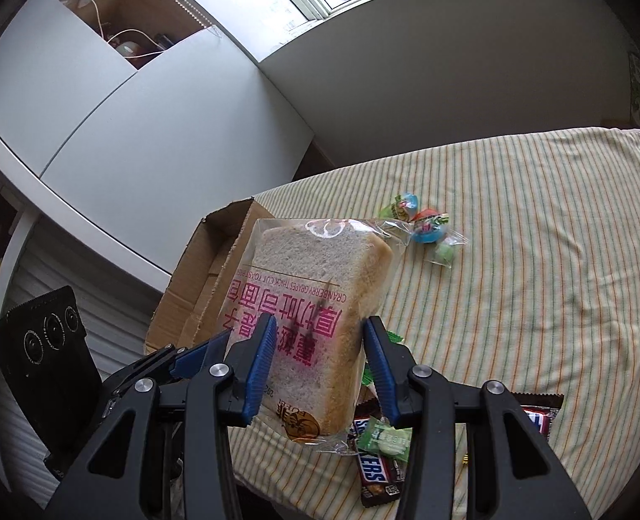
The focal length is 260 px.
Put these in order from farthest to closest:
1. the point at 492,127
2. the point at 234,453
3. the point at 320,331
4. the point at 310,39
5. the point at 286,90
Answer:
the point at 286,90, the point at 492,127, the point at 310,39, the point at 234,453, the point at 320,331

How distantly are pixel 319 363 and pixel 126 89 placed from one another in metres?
0.604

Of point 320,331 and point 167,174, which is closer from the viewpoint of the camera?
point 320,331

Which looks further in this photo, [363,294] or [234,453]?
[234,453]

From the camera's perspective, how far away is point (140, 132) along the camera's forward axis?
1.231 feet

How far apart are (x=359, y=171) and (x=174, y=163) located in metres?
0.381

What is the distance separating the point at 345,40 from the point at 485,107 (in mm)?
409

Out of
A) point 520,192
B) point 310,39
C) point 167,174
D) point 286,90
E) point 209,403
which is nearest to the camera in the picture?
point 209,403

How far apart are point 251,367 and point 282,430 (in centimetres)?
4.9

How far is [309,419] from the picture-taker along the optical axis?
0.321ft

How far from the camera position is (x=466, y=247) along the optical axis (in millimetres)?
198

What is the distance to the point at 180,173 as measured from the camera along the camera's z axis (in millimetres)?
458

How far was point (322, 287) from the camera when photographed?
0.116 meters

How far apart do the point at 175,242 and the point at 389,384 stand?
49.8cm

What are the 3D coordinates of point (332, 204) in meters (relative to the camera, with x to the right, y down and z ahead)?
(0.016, -0.073, 0.330)

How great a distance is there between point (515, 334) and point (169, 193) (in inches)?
22.35

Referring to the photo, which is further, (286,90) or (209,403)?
(286,90)

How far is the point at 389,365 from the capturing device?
79mm

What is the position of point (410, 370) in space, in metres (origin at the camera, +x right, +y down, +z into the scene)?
(0.030, 0.036, 0.075)

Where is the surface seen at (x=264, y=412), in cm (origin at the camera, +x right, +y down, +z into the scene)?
(-2.7, 7.4, 10.7)

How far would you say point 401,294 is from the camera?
215mm

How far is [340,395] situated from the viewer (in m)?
0.101

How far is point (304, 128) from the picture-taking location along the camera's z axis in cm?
76.1
